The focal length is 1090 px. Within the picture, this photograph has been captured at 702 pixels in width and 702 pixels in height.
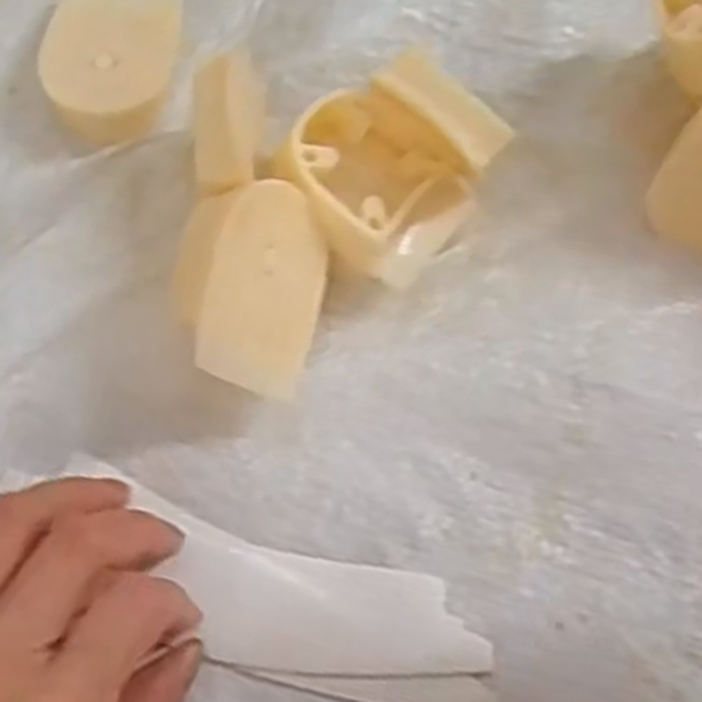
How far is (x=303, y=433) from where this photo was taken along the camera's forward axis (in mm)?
359

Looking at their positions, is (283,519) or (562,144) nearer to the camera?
(283,519)

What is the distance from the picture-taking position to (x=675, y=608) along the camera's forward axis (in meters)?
0.353

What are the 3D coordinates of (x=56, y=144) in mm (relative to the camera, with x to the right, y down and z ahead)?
(-108, -76, 387)

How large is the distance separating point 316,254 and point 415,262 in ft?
0.106

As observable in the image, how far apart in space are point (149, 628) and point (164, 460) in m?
0.074

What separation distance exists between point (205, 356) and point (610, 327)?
14.1 cm

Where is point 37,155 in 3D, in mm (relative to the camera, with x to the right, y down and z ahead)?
(-115, -71, 385)

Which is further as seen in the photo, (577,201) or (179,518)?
(577,201)

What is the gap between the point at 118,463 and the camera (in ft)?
1.144

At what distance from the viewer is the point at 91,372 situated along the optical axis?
35.4 centimetres

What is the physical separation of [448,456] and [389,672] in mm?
68

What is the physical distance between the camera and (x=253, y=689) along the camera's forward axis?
331 mm

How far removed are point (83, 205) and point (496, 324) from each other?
0.148 m

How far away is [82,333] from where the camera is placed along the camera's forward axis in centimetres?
35.7

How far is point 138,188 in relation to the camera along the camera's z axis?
37.6 cm

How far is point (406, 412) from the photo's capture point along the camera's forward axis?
0.362 m

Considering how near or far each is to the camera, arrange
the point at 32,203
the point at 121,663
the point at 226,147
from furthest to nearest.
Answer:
the point at 32,203 > the point at 226,147 > the point at 121,663

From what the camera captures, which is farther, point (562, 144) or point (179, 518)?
point (562, 144)

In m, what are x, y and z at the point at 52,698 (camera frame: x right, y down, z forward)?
(-0.072, 0.083, 0.264)

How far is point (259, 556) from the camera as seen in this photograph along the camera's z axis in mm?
342

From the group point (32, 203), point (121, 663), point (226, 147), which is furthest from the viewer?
point (32, 203)

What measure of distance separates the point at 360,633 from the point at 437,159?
14.9 cm
